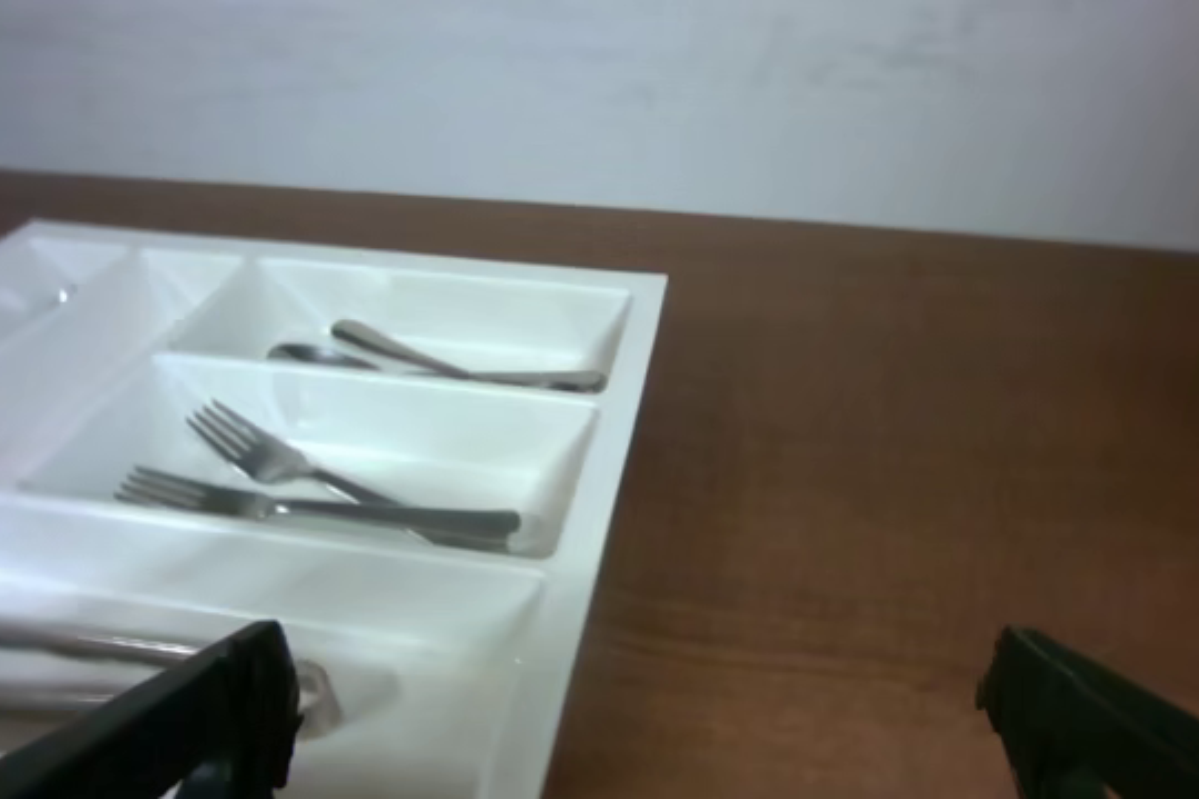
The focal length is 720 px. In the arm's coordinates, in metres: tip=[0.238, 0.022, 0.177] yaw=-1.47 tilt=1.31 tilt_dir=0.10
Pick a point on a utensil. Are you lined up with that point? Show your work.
Utensil: at (160, 489)
Where the gripper would land if lowered vertically: below the picture
Offset right in the picture ≈ -0.240 m
Offset up in the picture ≈ 0.194 m
Picture right, in the arm's axes = (cos(yaw), sin(yaw)) = (cos(-1.47), sin(-1.47)) = (0.101, -0.995)
Picture up, in the arm's axes = (-sin(yaw), cos(yaw)) = (0.995, 0.101)
Move = offset right · picture right + offset up · picture up = -0.240 · (0.101, -0.995) + 0.194 · (0.995, 0.101) = (0.169, 0.258) m
Target = tip + move = (0.238, 0.022) + (0.169, 0.258) = (0.407, 0.280) m
Distance to move = √(0.169² + 0.258²) = 0.308 m
Lined up (within 0.02 m)? 0.308 ≥ 0.02, so no
